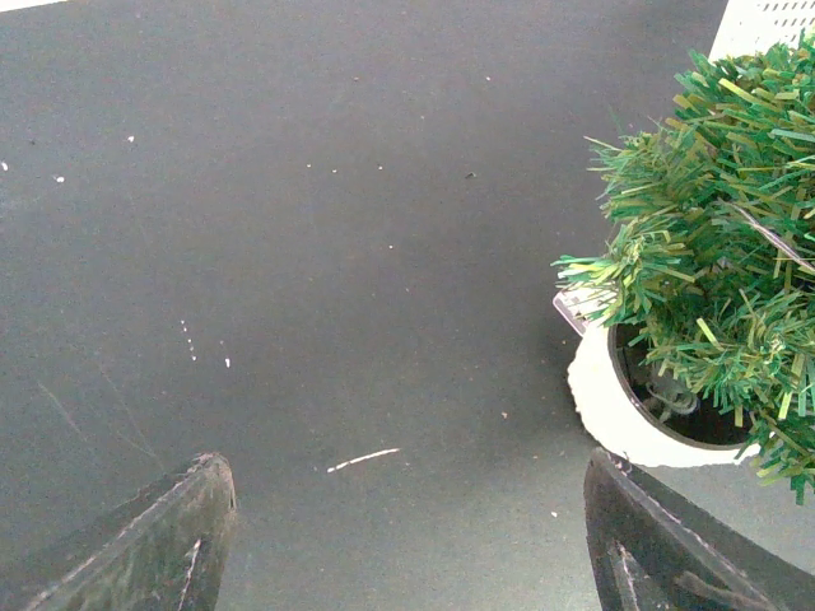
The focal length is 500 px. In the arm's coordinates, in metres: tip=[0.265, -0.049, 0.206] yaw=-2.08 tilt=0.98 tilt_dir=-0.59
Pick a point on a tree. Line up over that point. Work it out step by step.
Tree: pixel (713, 229)
Going straight down, the gripper lands at: (370, 555)
Gap right in the image ≈ 0.122 m
Gap up in the image ≈ 0.104 m
Image right, in the arm's axes = (cos(yaw), sin(yaw)) = (cos(-2.08), sin(-2.08)) = (-0.487, -0.873)
Image up, in the arm's axes = (-sin(yaw), cos(yaw)) = (0.873, -0.487)
Move = gap right × image right + gap up × image up = 0.122 × (-0.487, -0.873) + 0.104 × (0.873, -0.487) = (0.031, -0.157) m
Goal = tip + move = (0.265, -0.049) + (0.031, -0.157) = (0.296, -0.206) m
Distance to move = √(0.031² + (-0.157)²) = 0.160 m
Lined up already (within 0.02 m)? 0.160 ≥ 0.02, so no
